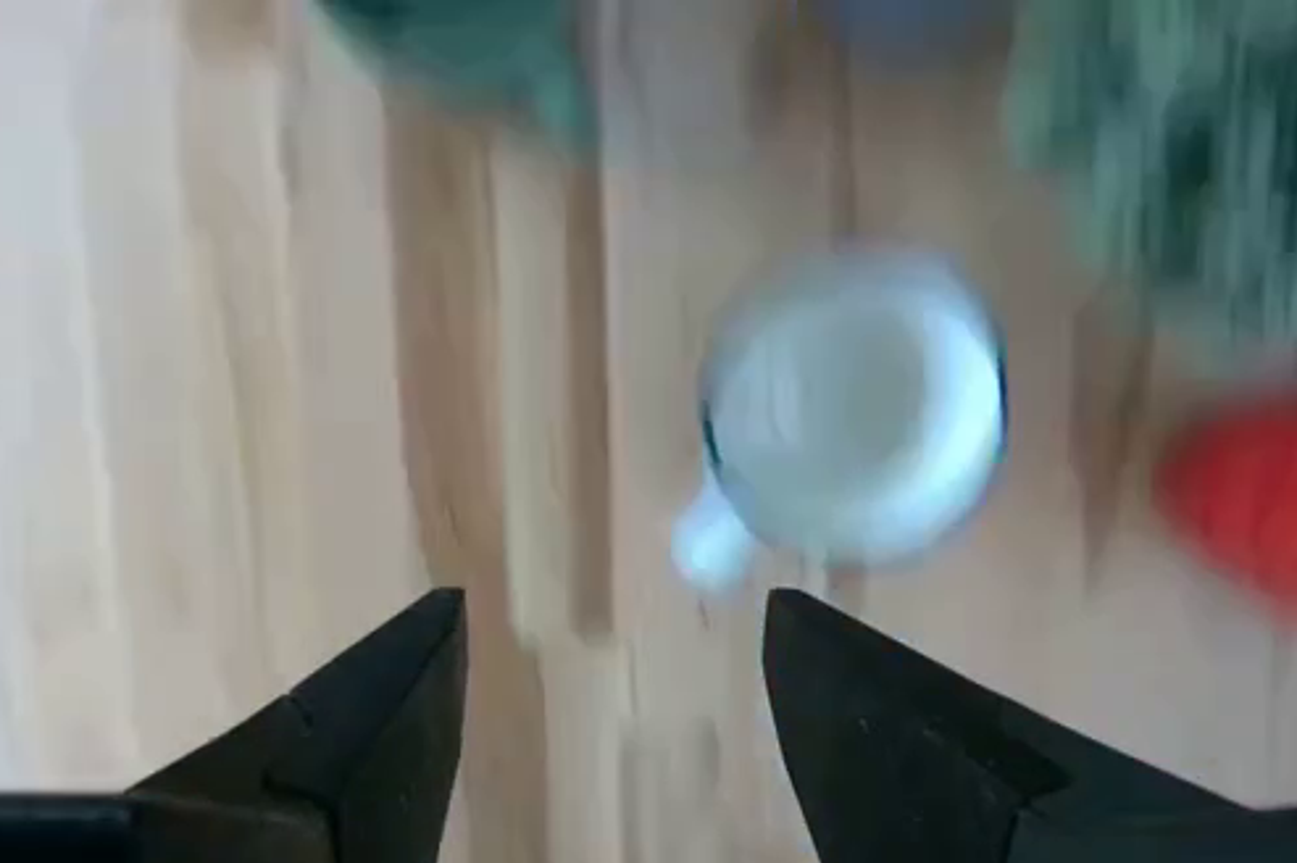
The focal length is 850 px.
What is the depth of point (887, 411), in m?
0.25
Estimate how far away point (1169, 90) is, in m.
0.21
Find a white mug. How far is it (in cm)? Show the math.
Location: (851, 372)
Opposite edges: (703, 420), (1003, 420)
Size in pixels = 1003 - 703 = 300 px
True size ≈ 8.4 cm
Distance = focal length * true size / size in pixels = 850 * 8.4 / 300 = 23.8 cm
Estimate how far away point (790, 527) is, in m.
0.25
